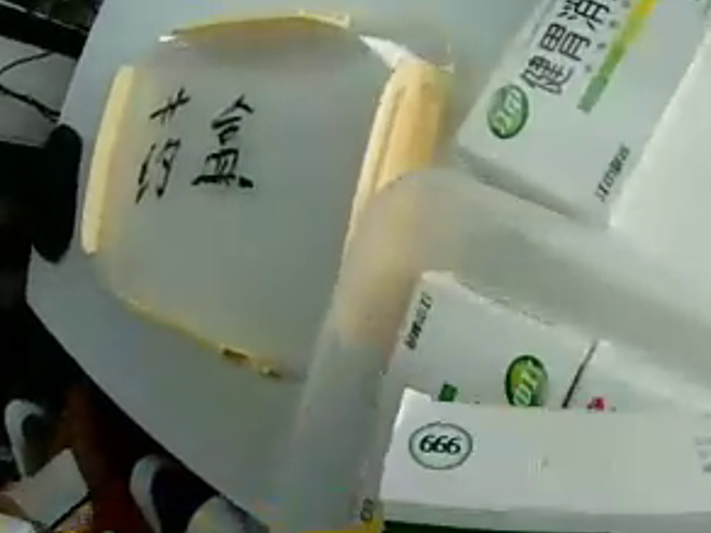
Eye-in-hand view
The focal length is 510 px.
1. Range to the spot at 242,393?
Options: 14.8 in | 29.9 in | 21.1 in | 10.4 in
10.4 in
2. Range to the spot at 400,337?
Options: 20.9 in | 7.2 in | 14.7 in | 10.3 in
7.2 in
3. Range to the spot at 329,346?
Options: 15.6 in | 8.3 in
8.3 in
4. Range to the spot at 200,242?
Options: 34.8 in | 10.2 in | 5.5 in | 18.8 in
10.2 in
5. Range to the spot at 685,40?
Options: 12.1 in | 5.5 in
5.5 in
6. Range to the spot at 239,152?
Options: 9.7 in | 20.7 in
9.7 in
